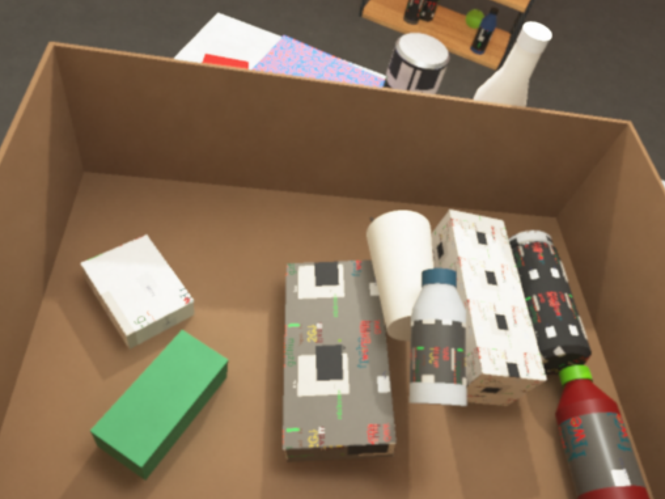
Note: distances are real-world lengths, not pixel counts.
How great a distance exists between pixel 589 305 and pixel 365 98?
1.179 ft

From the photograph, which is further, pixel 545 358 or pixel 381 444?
pixel 545 358

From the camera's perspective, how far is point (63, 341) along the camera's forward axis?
53.1 cm

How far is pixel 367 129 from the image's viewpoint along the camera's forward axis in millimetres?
608

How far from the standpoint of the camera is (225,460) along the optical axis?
494mm

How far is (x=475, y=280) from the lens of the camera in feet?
1.847

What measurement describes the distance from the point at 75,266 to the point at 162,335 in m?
0.120

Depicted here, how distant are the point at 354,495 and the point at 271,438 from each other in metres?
0.088

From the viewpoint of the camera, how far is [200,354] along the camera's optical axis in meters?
0.505

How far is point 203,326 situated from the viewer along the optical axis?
56.3 cm

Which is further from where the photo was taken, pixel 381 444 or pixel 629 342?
pixel 629 342

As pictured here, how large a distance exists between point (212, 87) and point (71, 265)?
0.229 meters

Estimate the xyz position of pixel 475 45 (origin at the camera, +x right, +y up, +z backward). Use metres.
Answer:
(0.535, 0.762, -2.068)

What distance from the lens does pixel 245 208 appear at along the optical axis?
65.9cm

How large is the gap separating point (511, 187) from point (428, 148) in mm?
133

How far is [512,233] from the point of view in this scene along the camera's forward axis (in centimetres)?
71.3

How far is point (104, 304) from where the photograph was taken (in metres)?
0.542

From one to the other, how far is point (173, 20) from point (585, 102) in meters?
1.505

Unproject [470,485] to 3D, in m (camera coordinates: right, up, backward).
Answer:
(0.127, -0.216, -0.517)

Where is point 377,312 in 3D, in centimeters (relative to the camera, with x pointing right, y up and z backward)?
(4.4, -6.0, -54.3)
